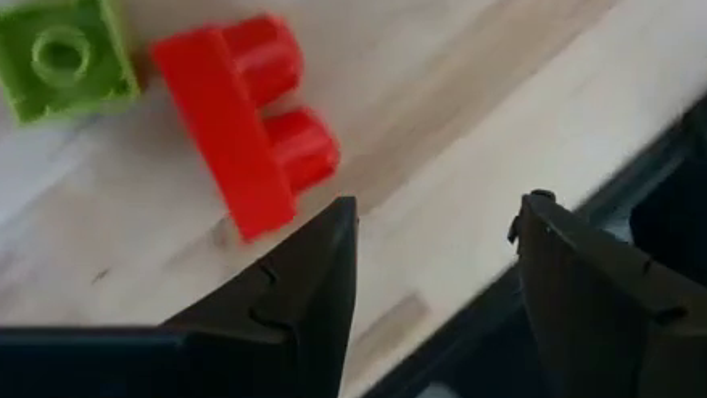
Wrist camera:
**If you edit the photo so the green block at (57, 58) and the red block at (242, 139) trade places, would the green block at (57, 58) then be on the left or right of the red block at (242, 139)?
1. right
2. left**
1

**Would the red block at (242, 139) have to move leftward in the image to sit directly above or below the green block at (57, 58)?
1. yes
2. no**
1

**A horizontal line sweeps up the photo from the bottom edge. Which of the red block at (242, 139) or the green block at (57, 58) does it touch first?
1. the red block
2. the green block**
1

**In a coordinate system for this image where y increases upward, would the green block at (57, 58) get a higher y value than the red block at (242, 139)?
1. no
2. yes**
2

